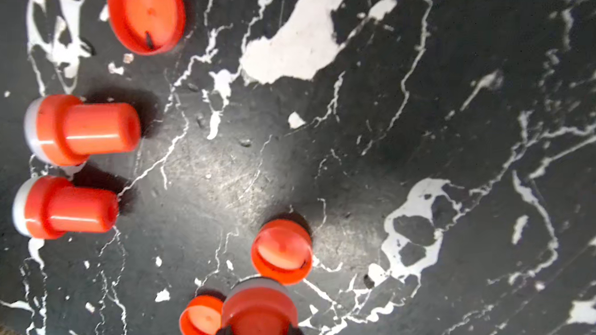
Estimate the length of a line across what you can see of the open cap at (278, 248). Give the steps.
Actual size ≈ 2.7 cm
Endpoints: (255, 237), (312, 265)
Size in pixels = sqrt((312 - 255)^2 + (265 - 237)^2) = 64 px
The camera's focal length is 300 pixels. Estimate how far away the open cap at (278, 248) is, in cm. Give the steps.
Distance from the camera = focal length * actual size / size in pixels = 300 * 2.7 / 64 = 12.7 cm
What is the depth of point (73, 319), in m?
0.18
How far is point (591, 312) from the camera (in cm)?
11.6
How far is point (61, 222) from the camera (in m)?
0.13
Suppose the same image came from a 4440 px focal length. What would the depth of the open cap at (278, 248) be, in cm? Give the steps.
Distance from the camera = focal length * actual size / size in pixels = 4440 * 2.7 / 64 = 187.3 cm
